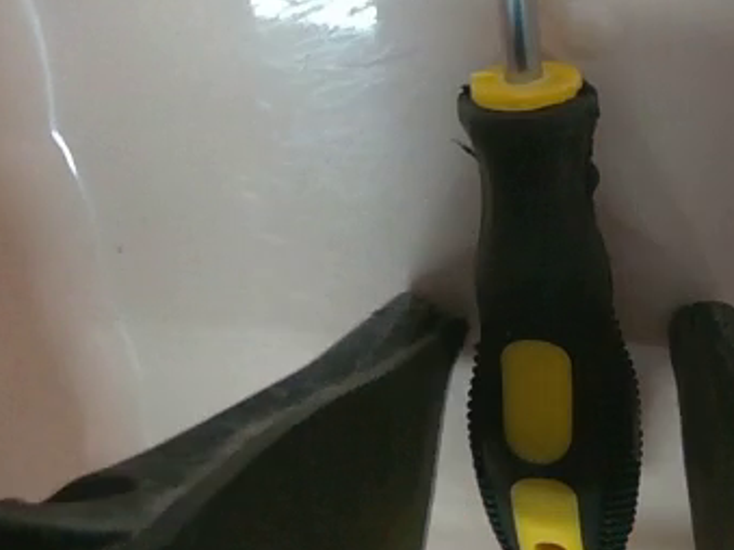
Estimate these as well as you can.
What's the additional depth of point (x=29, y=273) compared with the screwdriver at (x=544, y=308)? (Unit: cm) Round it. Number only. 2
What's the additional depth of point (x=133, y=421) compared with point (x=659, y=354)? (Unit: cm) Round it. Number only. 2
What's the additional depth of point (x=115, y=154) compared with point (x=637, y=105)? (Unit: cm) Round it. Number only. 2
What's the additional depth of point (x=542, y=505) compared with point (x=273, y=440)? (Unit: cm) Round it. Number only. 5
The screwdriver at (x=544, y=308) and point (x=659, y=354): distance? (Unit: cm) Round it. Number only. 3
